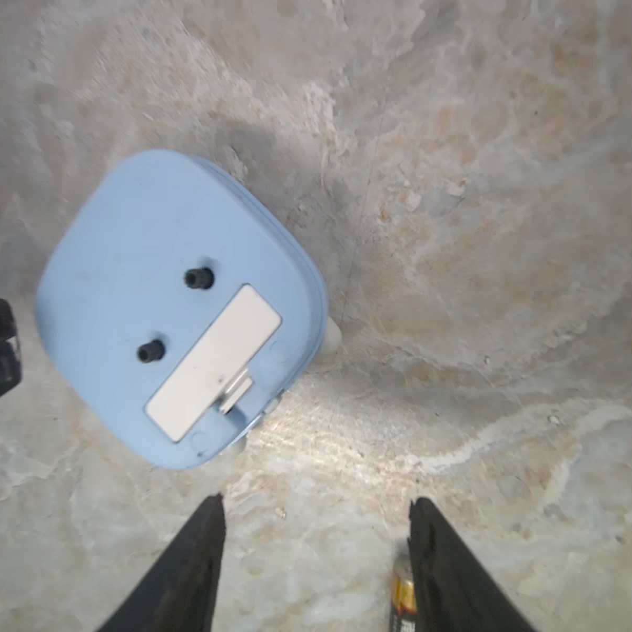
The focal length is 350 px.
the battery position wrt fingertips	Right by 33 millimeters / down by 72 millimeters / forward by 22 millimeters
